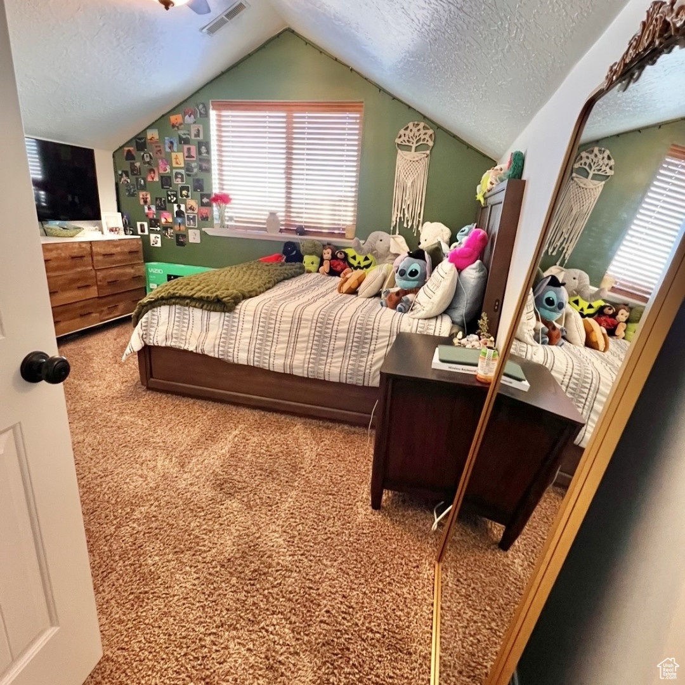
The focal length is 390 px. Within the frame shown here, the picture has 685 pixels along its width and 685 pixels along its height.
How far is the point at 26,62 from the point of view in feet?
8.27

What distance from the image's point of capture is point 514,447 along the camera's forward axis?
3.87 ft

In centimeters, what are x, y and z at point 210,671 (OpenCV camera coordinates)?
(-37, 92, 108)

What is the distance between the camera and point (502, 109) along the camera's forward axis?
6.65ft

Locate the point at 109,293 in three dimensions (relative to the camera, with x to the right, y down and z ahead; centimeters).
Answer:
(-223, -46, 370)

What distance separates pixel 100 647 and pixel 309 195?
370 cm

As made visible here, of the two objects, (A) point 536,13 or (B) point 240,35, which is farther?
(B) point 240,35

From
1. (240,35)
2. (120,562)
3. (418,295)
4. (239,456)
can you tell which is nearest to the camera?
(120,562)

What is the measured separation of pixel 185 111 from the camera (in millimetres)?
3898

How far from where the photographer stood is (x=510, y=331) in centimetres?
117

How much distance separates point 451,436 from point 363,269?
241 cm

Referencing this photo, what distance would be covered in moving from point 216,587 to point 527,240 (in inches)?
68.7

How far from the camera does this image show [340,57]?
335cm

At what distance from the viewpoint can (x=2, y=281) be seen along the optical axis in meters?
0.69

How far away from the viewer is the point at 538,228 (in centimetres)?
145

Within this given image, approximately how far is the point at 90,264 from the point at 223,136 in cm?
182

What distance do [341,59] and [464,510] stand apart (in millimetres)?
3709

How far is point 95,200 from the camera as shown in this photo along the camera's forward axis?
3799mm

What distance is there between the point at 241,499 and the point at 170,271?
10.8 feet

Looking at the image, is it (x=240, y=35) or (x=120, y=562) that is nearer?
(x=120, y=562)

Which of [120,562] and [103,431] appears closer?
[120,562]

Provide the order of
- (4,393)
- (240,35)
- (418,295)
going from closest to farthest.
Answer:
(4,393)
(418,295)
(240,35)

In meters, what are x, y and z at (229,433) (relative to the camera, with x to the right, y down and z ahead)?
(-0.64, 0.51, 2.18)
